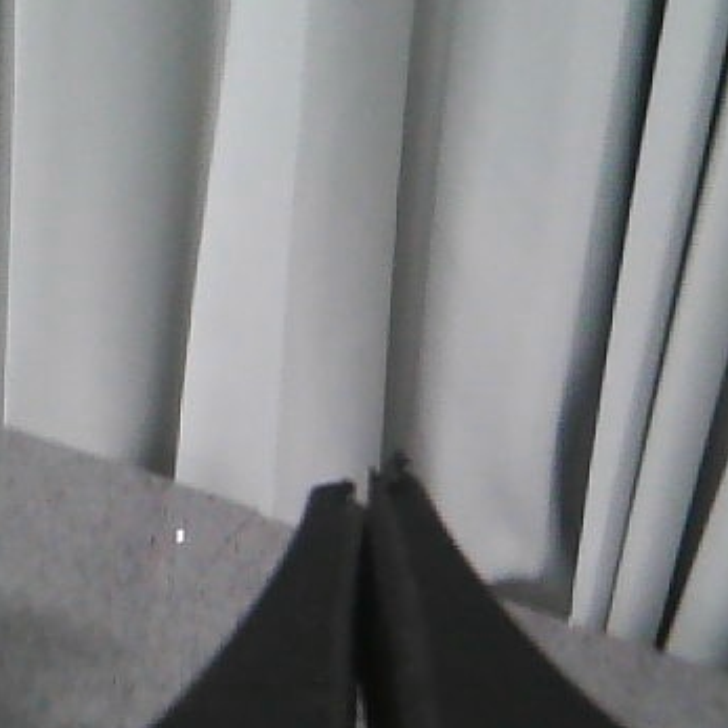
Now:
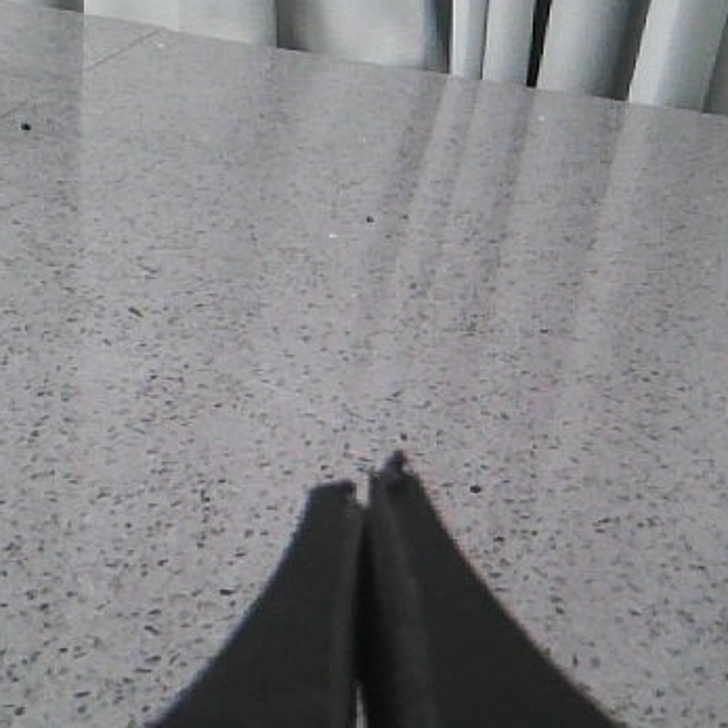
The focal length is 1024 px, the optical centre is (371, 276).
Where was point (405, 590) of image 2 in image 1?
on the gripper
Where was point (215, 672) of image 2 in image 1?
on the gripper
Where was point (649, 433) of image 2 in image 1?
out of view
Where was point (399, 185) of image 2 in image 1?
out of view
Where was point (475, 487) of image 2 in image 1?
out of view
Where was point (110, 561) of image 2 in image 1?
out of view
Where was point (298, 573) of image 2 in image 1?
on the gripper
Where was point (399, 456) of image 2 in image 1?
out of view
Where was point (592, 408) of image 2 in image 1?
out of view
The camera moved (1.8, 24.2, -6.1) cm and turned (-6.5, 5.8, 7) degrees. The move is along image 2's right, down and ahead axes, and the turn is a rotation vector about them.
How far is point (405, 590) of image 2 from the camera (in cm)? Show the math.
In image 1: it moves with the camera, so can't triangulate
Depth by eye ≈ 8.7 cm
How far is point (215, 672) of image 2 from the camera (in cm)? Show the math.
In image 1: it moves with the camera, so can't triangulate
Depth by eye ≈ 7.6 cm
